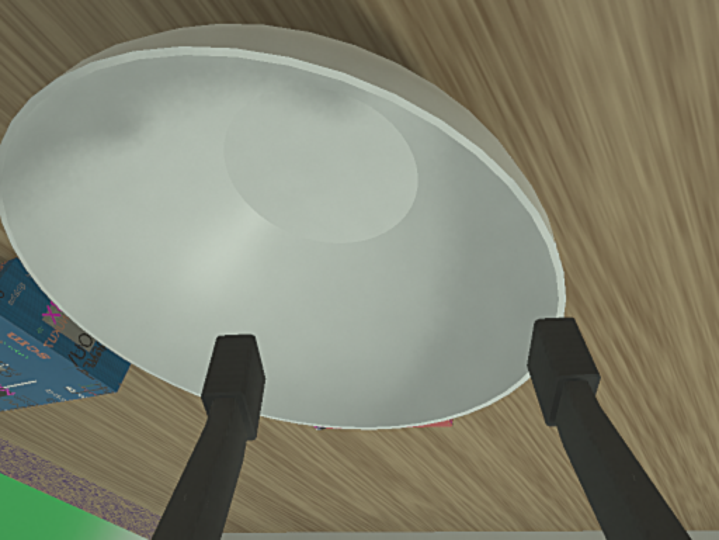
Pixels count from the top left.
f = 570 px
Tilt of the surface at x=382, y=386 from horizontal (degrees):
69
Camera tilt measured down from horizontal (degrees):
39
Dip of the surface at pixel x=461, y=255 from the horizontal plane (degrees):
44
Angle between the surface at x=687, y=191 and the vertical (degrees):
90
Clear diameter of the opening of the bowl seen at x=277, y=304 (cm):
21.9
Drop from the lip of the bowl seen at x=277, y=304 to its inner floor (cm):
8.2
